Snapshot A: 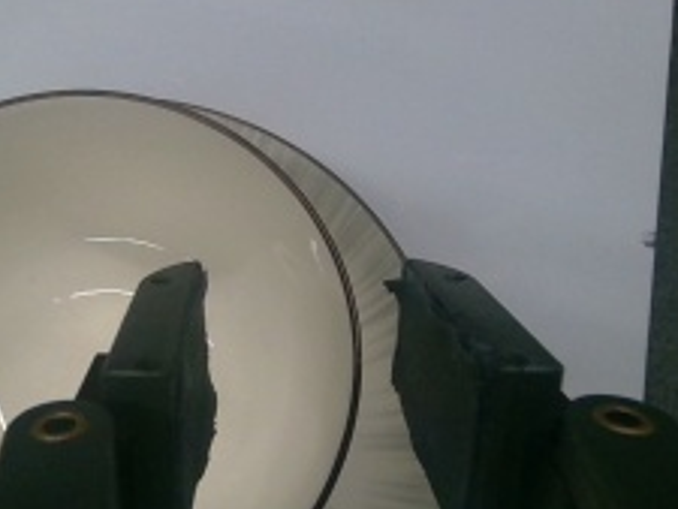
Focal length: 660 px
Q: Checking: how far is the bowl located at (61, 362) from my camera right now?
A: It's about 17.4 cm away.
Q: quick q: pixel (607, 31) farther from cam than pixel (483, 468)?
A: yes
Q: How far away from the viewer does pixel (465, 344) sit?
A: Estimated at 8.0 cm.
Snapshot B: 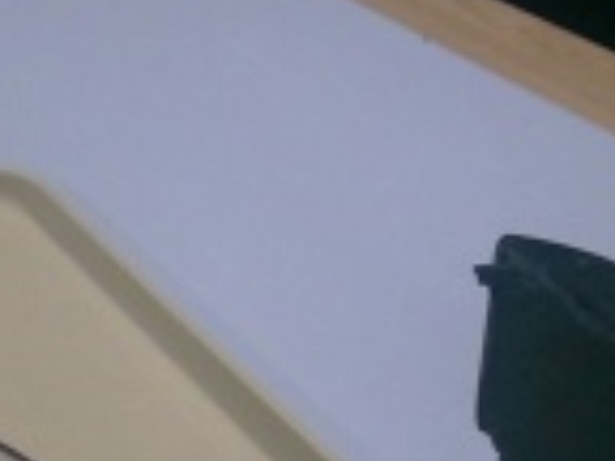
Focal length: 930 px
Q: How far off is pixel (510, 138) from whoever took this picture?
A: I'd estimate 41.8 cm.
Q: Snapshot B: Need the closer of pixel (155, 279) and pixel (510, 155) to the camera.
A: It's pixel (155, 279).
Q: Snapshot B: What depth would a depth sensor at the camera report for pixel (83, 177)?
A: Close to 36.3 cm.
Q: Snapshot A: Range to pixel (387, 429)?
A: Estimated at 16.2 cm.
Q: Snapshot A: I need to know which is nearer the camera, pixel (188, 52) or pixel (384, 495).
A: Pixel (384, 495) is in front.
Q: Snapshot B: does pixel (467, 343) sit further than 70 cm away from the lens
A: no
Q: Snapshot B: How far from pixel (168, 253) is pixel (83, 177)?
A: The distance is about 5.7 cm.
